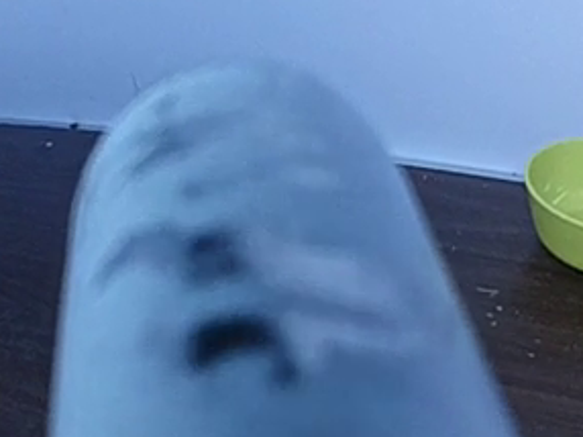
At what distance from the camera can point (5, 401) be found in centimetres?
36.2

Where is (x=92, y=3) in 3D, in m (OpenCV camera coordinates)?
(-0.183, -0.200, 0.603)

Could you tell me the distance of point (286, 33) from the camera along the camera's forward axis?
0.54 m

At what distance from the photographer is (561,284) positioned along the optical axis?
1.289 feet

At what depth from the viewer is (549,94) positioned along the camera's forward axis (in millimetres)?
476

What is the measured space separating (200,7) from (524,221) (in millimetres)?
313

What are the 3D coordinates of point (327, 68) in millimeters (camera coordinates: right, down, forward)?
(28, -119, 543)

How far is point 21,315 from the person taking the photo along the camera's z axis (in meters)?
0.42

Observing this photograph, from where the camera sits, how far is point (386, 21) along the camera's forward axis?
1.645ft

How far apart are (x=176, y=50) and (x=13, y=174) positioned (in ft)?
0.61

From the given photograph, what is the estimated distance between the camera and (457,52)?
0.49 metres

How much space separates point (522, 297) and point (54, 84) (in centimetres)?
51.1

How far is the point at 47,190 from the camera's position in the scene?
560 millimetres

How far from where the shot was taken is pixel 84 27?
624 millimetres

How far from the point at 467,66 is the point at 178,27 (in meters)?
0.25

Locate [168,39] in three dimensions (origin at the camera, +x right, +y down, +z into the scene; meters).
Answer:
(-0.109, -0.158, 0.592)
